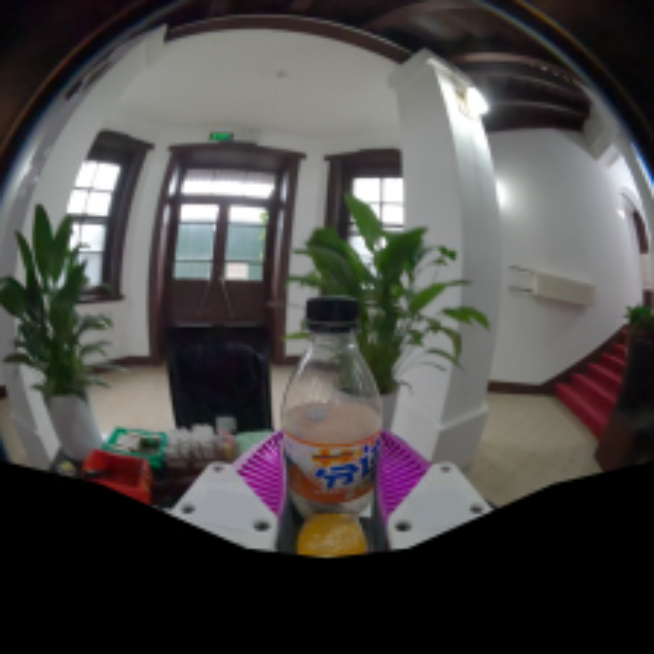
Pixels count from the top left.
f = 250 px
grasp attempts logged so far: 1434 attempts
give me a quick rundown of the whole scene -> It's an indoor hall with white walls, dark wood-framed windows and doors, and a flight of red steps on the right. Leafy potted plants stand on either side of a black chair, with red and green containers at the lower left. A clear plastic bottle with a black cap and an orange label is front and center.
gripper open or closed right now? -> Looks open, around the bottle
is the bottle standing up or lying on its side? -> It's standing upright.
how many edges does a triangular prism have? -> 9 edges
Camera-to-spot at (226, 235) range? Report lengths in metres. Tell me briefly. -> Estimated at 3.17 m.
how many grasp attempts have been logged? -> 1434 attempts
